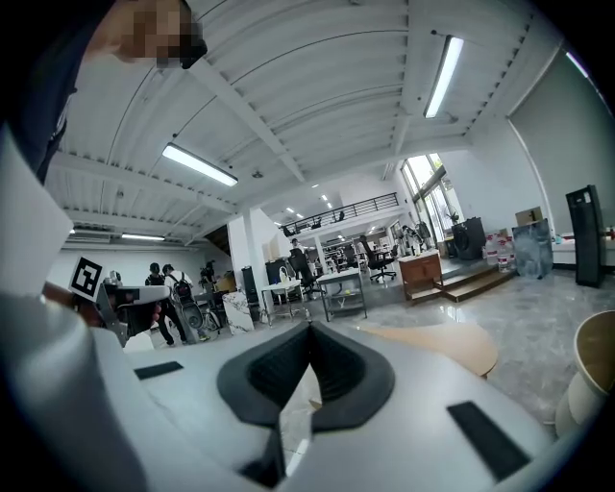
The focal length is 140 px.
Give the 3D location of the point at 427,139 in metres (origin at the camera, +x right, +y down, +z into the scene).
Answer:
(2.300, -2.213, 2.008)

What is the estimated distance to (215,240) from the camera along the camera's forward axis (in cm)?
444.1

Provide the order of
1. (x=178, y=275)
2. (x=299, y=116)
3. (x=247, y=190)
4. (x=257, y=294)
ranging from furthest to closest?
(x=257, y=294) → (x=247, y=190) → (x=178, y=275) → (x=299, y=116)

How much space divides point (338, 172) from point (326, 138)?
72.5cm

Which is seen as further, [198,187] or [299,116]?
[198,187]

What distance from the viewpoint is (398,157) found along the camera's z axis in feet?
7.331

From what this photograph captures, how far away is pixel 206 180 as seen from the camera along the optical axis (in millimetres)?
2108

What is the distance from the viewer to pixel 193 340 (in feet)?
6.464

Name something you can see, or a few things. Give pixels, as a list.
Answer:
- tabletop (453, 343)

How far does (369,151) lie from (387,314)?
9.546 ft

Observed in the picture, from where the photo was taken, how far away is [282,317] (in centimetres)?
302.5

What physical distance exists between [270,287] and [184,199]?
2291mm

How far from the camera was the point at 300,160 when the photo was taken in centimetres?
235.8

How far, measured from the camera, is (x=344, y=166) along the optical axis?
2.516 meters

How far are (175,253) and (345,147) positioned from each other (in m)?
5.648

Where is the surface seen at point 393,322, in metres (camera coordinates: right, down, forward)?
(1.125, 0.965, 1.727)

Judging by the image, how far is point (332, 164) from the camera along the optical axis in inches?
101.24

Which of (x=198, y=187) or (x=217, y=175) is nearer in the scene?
(x=217, y=175)
